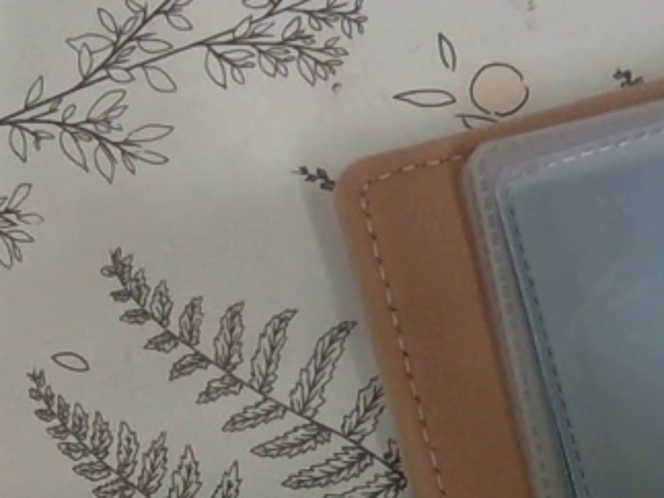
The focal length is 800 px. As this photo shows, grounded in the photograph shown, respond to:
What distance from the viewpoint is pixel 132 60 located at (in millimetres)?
112

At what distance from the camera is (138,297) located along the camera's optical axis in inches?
4.26

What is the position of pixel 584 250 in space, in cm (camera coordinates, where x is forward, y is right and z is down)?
(9.6, 3.0, 0.0)

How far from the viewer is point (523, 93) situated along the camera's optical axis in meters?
0.109

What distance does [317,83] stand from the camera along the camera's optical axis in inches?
4.33

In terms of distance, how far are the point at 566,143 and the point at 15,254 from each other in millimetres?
74

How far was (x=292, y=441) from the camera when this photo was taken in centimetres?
10.5

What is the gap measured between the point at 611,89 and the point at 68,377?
82 mm

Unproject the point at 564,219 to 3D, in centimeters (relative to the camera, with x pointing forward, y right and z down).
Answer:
(9.7, 2.7, -0.3)

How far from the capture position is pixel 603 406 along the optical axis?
0.096 meters

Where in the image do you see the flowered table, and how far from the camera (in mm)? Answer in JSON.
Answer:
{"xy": [38, 223], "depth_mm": 110}

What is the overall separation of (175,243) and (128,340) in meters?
0.015

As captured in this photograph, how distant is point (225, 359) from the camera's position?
0.350 ft

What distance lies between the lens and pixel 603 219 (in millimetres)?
96

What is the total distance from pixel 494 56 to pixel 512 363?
41 millimetres
